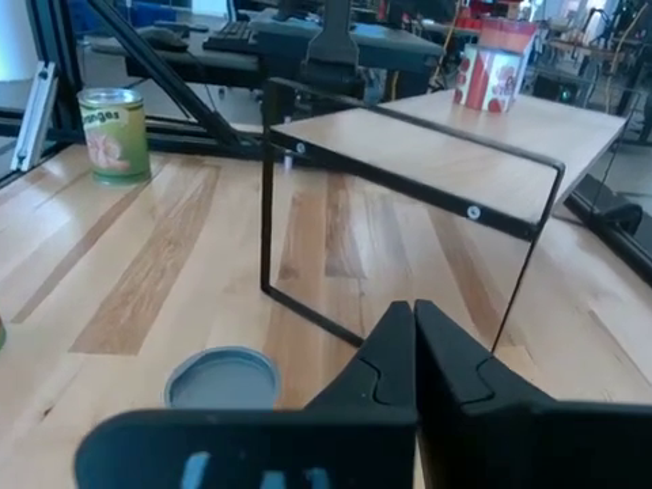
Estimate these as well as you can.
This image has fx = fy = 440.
Q: Give the 3D distance separating the surface at (90, 166) and the surface at (49, 299). Report lengths in centimeters. Number only.
A: 28.8
Q: Find the depth of the surface at (34, 417). Report lengths in centimeters. Number only.
A: 27.4
Q: In this picture, how far from the camera is the surface at (523, 46) in centimeters? Number only.
A: 48.0
Q: Depth reading at the surface at (590, 165) in centimeters? Number only.
A: 33.7
Q: Please determine how far apart the surface at (34, 417) and the surface at (523, 46) are. Report lengths in centimeters. Number only.
A: 55.3
Q: is the surface at (49, 299) nearer to camera compared to the surface at (90, 166)
Reply YES or NO.
A: YES
